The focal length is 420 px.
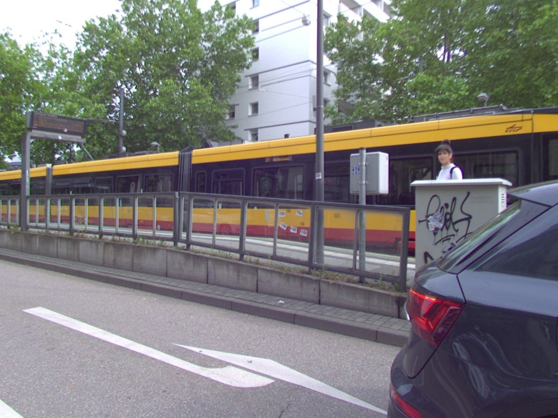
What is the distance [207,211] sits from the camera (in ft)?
48.2

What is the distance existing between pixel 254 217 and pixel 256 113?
3217 centimetres

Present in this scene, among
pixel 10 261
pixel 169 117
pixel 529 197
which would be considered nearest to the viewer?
pixel 529 197

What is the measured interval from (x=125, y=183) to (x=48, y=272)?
13891 millimetres

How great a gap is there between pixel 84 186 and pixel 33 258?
15.3 m

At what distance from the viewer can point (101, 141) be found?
36.7m

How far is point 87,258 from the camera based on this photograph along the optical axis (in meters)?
8.62

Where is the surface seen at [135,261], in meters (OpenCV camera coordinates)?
(-2.62, 0.95, 7.59)

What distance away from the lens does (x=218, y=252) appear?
22.4ft

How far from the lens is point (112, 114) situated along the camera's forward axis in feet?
124

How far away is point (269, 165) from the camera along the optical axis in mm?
13253

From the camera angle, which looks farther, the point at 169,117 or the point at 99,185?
the point at 169,117

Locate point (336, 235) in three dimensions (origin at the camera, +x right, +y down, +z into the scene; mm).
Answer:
(1545, 704, 11894)

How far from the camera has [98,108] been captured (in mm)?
32926

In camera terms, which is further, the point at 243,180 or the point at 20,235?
the point at 243,180

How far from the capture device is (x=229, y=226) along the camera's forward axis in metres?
14.1

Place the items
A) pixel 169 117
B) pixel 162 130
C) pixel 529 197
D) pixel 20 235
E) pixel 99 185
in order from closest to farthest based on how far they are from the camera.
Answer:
pixel 529 197 < pixel 20 235 < pixel 99 185 < pixel 169 117 < pixel 162 130

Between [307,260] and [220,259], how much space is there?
1.30 m

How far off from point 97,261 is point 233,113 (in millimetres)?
38857

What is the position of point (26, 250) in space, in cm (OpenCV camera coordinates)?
(-654, 106, 1043)

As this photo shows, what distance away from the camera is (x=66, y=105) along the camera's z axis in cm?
3325

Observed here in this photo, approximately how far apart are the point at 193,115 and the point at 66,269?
31592mm

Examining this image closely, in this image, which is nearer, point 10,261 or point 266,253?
point 266,253
